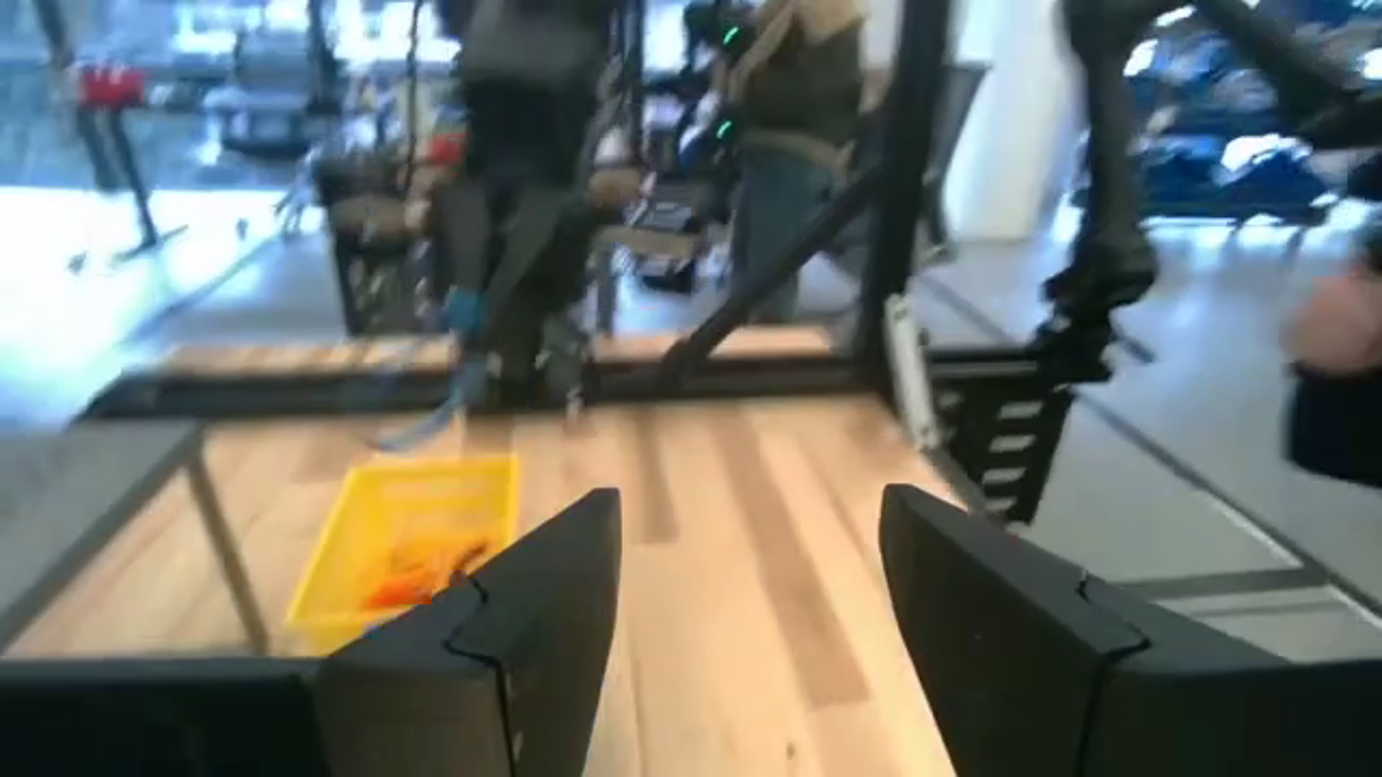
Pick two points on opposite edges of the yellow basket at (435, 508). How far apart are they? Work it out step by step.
Actual size ≈ 15.9 cm
Edge pixels: (297, 590), (514, 458)
Size in pixels = √((514 - 297)² + (590 - 458)²) = 254 px
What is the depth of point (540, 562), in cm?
7.7
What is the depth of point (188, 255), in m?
3.820
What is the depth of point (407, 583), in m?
0.433
